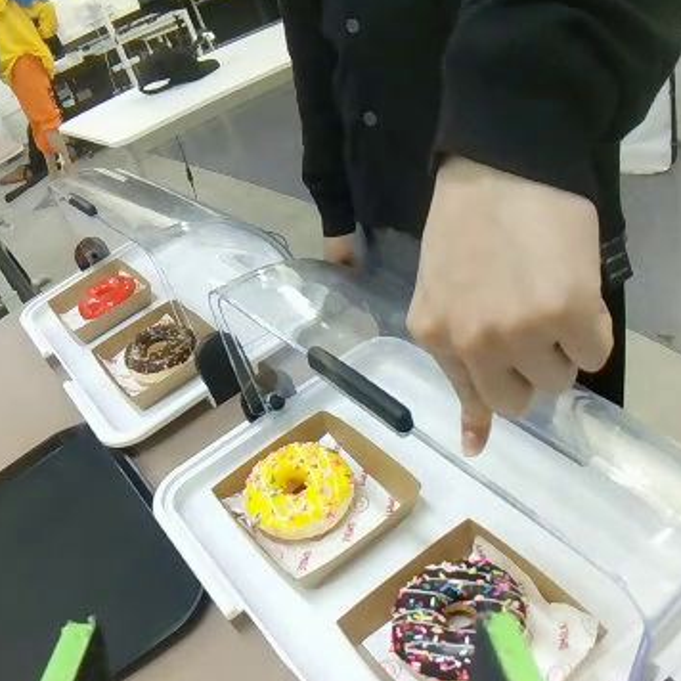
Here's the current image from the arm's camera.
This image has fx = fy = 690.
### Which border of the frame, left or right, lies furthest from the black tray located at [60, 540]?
right

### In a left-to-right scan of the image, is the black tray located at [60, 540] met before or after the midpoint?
before

